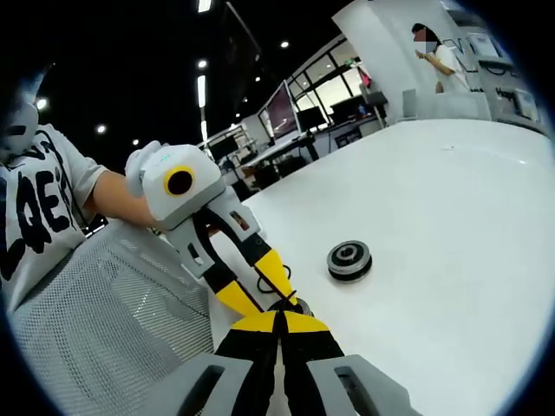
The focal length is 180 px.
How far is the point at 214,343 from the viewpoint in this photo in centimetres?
15.2

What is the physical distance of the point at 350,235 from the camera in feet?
0.683

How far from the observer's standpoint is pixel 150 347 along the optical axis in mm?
118

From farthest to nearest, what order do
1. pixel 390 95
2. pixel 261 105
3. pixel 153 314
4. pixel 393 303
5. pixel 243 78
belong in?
pixel 261 105 > pixel 243 78 > pixel 390 95 > pixel 153 314 > pixel 393 303

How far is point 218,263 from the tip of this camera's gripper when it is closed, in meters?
0.065

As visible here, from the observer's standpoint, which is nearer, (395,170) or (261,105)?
(395,170)

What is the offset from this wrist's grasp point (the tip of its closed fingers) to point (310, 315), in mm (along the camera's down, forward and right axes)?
(13, 6, 21)

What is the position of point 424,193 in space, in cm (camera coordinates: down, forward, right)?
(-3.7, 19.4, 19.8)

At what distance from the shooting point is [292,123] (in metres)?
0.640

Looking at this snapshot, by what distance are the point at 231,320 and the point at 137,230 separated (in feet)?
0.732

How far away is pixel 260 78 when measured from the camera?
9.580 feet

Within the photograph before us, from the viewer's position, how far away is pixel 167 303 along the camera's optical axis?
0.184 meters

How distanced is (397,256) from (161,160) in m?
0.230

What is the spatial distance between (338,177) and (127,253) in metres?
0.426

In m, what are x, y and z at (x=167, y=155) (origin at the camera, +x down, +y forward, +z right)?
(-0.056, 0.132, -0.097)

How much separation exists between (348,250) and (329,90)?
3.847 meters

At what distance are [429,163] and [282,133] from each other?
2.172 ft

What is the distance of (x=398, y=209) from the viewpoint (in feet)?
0.655

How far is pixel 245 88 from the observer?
3093 millimetres

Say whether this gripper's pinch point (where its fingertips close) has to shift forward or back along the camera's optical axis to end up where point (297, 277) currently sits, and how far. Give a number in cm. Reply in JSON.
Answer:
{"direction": "forward", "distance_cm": 6.5}

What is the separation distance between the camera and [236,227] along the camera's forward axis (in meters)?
0.163

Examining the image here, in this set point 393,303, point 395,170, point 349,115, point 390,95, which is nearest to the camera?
point 393,303

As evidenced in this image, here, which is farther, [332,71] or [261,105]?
[261,105]

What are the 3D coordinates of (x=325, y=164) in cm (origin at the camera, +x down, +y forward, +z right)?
(-17.3, 53.6, 14.1)

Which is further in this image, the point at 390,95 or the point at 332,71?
the point at 332,71

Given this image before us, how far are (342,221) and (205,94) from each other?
11.174ft

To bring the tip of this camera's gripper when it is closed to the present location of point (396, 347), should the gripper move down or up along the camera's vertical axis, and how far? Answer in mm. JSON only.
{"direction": "down", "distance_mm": 22}
